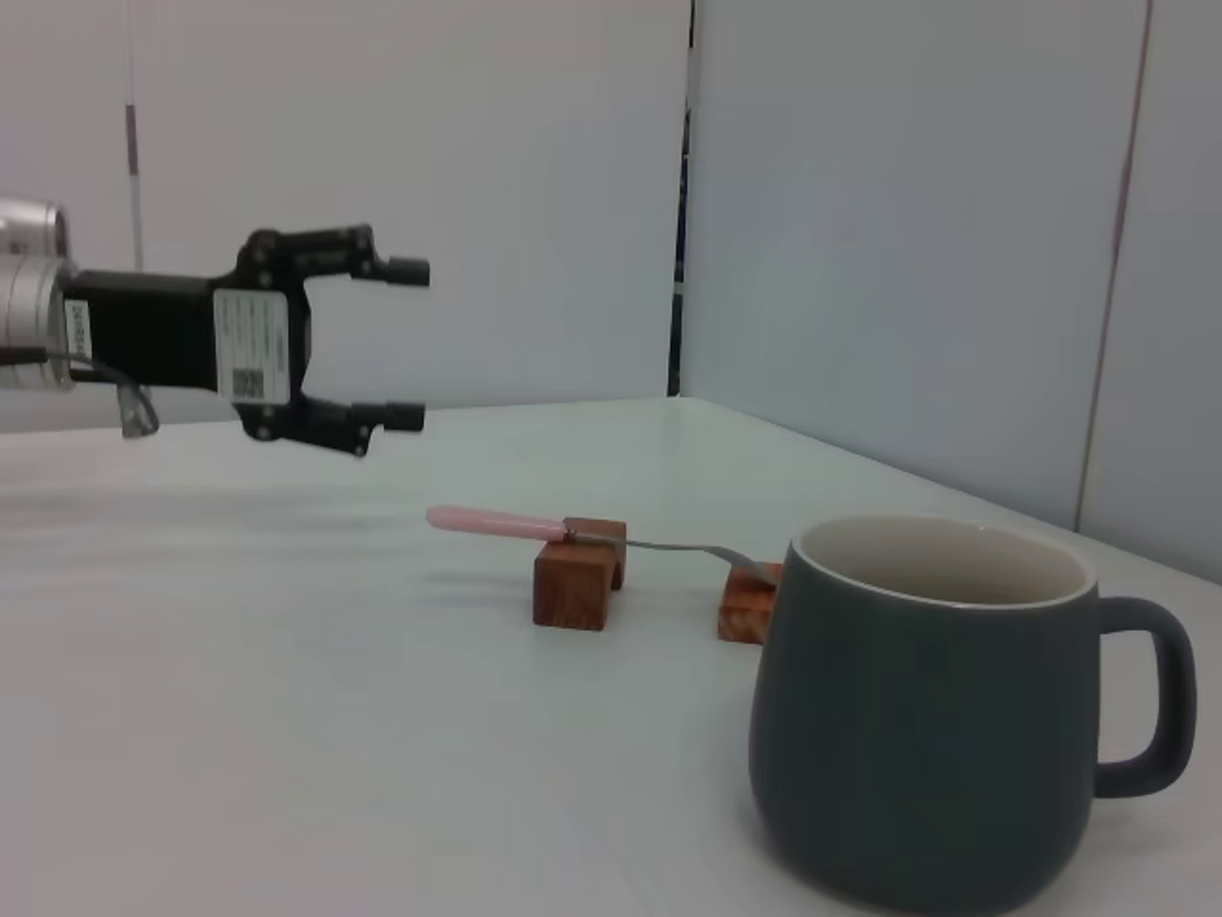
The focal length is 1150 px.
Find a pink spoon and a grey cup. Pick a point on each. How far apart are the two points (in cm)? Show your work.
Pink spoon: at (516, 520), depth ≈ 48.9 cm
Grey cup: at (915, 726), depth ≈ 27.9 cm
Difference across the image ≈ 12.2 cm
Depth difference = 48.9 − 27.9 = 21.0 cm
Straight-line distance = √(difference across the image² + depth difference²) = √(12.2² + 21.0²) = 24.3 cm
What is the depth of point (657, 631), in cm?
47.2
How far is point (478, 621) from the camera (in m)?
0.473
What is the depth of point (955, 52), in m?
0.679
